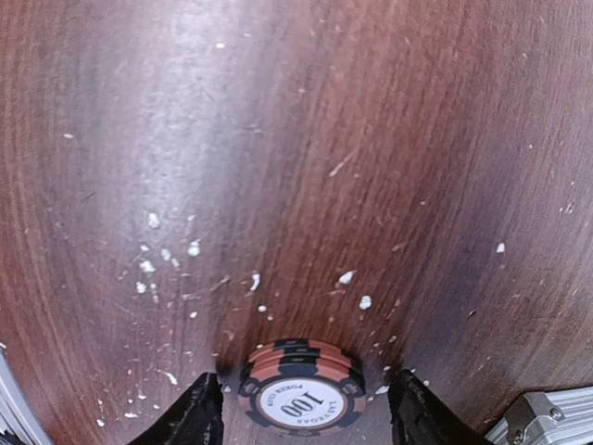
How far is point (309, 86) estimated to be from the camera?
0.213ft

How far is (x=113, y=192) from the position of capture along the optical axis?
0.246 ft

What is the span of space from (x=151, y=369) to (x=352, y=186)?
0.313 ft

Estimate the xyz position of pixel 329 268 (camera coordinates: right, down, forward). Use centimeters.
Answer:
(0.7, 1.2, 8.0)

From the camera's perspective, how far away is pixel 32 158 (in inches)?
2.84

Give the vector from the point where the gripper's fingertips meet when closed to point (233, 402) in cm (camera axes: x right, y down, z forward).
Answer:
(-2.7, 1.3, 0.9)

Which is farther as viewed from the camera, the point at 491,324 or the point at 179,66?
the point at 491,324

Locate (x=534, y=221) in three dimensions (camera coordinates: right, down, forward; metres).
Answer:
(0.067, 0.000, 0.073)

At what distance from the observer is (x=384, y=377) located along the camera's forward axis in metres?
0.094

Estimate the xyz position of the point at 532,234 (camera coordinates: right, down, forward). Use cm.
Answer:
(6.7, 0.4, 7.5)

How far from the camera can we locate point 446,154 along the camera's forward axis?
6.9 centimetres

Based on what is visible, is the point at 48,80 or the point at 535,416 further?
the point at 535,416

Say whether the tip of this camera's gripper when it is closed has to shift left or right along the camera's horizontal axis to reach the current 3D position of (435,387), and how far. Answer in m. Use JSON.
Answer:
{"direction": "right", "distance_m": 0.047}

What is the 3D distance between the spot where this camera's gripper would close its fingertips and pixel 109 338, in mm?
72

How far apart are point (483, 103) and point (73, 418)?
234 mm

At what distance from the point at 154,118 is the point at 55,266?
66mm

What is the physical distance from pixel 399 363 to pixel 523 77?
0.301 ft

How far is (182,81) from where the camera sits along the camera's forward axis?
65 mm

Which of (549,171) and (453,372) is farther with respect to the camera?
(453,372)

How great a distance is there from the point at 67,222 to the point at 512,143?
0.129 metres

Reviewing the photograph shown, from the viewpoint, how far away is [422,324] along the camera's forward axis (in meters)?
0.086

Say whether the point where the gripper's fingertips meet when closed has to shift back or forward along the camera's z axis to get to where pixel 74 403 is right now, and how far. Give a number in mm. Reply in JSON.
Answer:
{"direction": "forward", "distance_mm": 24}

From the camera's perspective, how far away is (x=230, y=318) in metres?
0.087

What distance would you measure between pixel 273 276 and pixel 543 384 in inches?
5.16

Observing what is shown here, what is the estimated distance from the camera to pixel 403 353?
90mm
